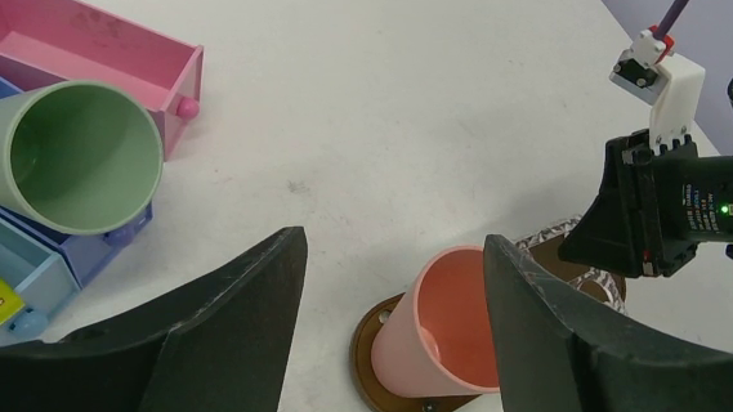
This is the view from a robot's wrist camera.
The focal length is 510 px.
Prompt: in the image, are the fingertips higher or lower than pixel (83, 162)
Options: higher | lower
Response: lower

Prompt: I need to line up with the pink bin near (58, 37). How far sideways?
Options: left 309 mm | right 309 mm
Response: left 309 mm

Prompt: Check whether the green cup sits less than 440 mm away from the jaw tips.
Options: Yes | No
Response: Yes

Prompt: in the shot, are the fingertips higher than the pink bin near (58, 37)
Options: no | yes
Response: no

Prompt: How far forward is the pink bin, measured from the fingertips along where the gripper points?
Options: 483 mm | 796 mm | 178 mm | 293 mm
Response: 293 mm

